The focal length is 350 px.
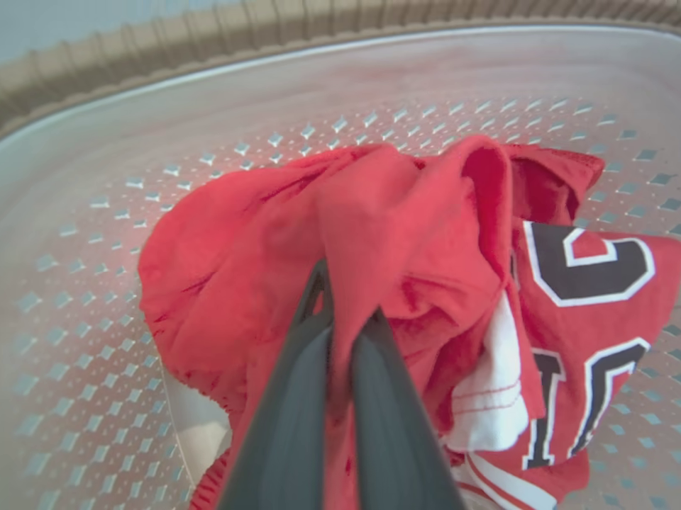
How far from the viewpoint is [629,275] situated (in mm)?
119

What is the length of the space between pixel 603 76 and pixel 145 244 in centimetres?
19.9

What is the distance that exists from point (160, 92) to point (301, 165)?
0.063 m

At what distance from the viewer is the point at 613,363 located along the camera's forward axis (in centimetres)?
12.1

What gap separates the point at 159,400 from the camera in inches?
7.47

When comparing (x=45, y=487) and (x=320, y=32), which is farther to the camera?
(x=45, y=487)

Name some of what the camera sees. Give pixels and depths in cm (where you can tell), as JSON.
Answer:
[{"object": "red shirt", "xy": [234, 240]}, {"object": "jersey", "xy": [596, 283], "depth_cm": 12.2}, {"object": "basket", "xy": [106, 53]}]

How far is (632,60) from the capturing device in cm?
11.9

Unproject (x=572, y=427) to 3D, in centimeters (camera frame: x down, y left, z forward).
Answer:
(6.6, -8.9, 12.9)

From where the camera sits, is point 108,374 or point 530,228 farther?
point 108,374

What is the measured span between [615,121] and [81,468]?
0.262m

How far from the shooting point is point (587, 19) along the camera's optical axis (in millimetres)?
104

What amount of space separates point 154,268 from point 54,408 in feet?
0.201

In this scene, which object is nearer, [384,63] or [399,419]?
[399,419]

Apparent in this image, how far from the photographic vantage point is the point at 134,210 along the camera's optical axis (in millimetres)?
128

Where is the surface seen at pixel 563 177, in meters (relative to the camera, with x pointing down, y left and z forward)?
(-0.037, -0.106, 0.159)

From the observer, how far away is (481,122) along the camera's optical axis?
0.155 meters

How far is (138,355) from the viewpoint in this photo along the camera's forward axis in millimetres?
177
